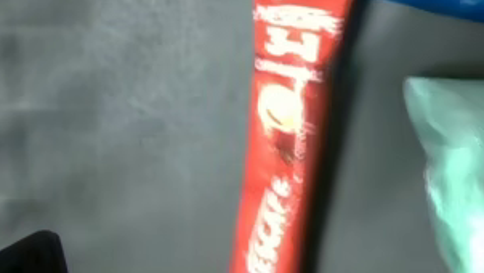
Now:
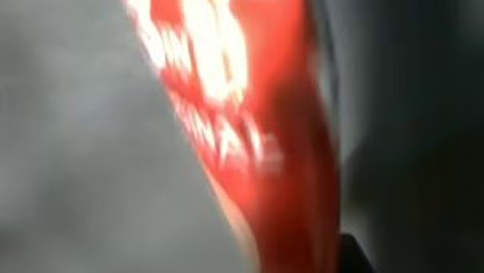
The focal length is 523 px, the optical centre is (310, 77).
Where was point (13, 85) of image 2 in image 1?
[98, 108]
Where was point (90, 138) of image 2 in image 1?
[132, 140]
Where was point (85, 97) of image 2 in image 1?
[136, 118]
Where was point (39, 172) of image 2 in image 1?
[97, 156]
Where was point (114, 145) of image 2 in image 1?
[144, 145]
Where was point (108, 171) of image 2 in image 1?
[137, 158]
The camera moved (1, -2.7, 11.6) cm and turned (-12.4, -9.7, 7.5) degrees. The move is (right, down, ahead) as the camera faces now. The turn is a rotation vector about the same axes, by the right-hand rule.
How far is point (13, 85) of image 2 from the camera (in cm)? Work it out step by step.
Match in image 1: (98, 108)
Lens distortion: small
Corrected for the turn = (98, 108) rotated by (12.4, 9.7, -7.5) degrees = (193, 16)
Shift in x = 193 − 13 = 180 px
Pixels from centre = 193 − 310 = -117 px
Depth = (focal length × move right − pixels from centre × move ahead) / shift = (523 × 1 − (-117) × 11.6) / 180 = (523 − (-1357.2)) / 180 = 1880.2 / 180 = 10.4 cm
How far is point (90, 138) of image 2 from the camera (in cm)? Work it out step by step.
Match in image 1: (132, 140)
Lens distortion: small
Corrected for the turn = (132, 140) rotated by (12.4, 9.7, -7.5) degrees = (229, 42)
Shift in x = 229 − 90 = 139 px
Pixels from centre = 229 − 310 = -81 px
Depth = (focal length × move right − pixels from centre × move ahead) / shift = (523 × 1 − (-81) × 11.6) / 139 = (523 − (-939.6)) / 139 = 1462.6 / 139 = 10.5 cm
